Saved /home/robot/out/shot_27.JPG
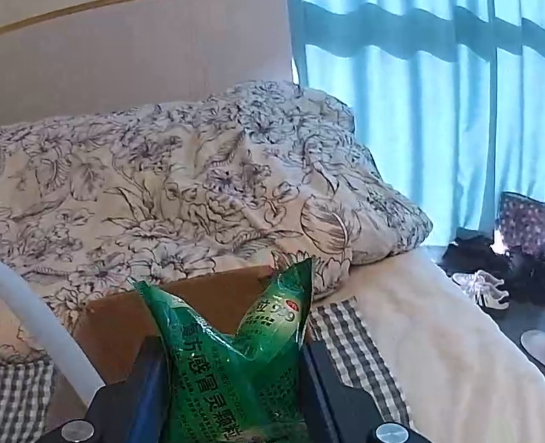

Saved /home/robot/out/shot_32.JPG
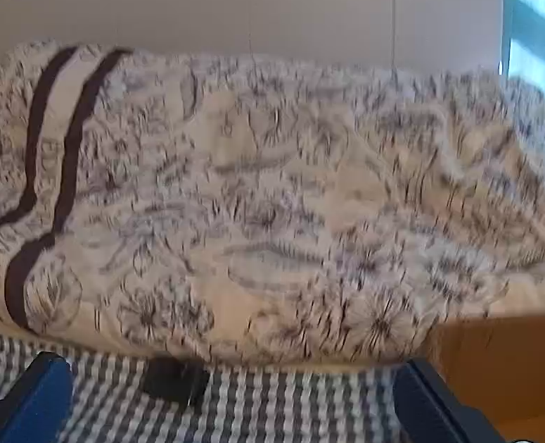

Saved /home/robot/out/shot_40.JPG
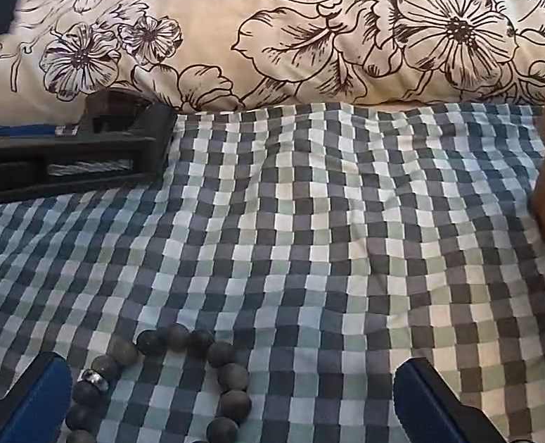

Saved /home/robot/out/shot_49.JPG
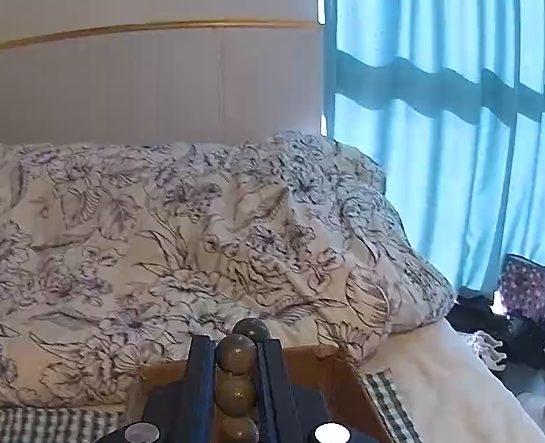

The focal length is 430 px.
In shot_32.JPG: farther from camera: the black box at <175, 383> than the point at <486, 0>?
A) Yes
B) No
B) No
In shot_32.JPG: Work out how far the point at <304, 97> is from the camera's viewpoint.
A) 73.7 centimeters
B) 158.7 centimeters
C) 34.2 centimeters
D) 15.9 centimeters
A) 73.7 centimeters
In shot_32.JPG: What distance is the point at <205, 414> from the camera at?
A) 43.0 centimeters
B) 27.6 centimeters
A) 43.0 centimeters
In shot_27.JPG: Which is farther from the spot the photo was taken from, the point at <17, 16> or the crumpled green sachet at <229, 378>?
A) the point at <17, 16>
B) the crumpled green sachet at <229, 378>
A) the point at <17, 16>
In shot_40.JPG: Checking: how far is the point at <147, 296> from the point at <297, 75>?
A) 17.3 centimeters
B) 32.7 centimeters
A) 17.3 centimeters
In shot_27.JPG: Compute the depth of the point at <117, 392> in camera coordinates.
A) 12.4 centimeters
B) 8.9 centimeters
B) 8.9 centimeters
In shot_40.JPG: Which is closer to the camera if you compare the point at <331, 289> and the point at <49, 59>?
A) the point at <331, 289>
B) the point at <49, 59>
A) the point at <331, 289>
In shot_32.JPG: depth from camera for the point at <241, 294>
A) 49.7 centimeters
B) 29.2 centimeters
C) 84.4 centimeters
A) 49.7 centimeters
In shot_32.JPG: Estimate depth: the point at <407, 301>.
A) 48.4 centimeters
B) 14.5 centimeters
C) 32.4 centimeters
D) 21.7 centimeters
A) 48.4 centimeters
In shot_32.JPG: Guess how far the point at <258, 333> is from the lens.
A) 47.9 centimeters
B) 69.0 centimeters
A) 47.9 centimeters
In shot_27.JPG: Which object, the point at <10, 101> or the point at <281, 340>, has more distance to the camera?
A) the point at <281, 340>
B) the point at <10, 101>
B) the point at <10, 101>
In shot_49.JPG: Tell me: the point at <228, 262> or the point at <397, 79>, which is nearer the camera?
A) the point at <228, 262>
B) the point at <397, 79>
A) the point at <228, 262>
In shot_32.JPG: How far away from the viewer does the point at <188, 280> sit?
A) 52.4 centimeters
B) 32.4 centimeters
A) 52.4 centimeters
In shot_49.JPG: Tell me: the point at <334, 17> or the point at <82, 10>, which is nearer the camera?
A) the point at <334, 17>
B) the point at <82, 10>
B) the point at <82, 10>
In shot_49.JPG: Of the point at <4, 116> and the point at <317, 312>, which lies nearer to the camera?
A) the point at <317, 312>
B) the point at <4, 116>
A) the point at <317, 312>
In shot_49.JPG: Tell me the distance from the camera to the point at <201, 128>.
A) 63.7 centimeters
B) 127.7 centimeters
B) 127.7 centimeters
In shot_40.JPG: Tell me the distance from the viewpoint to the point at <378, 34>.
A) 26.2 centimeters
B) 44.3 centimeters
A) 26.2 centimeters
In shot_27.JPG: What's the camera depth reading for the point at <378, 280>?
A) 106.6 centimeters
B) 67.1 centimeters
B) 67.1 centimeters
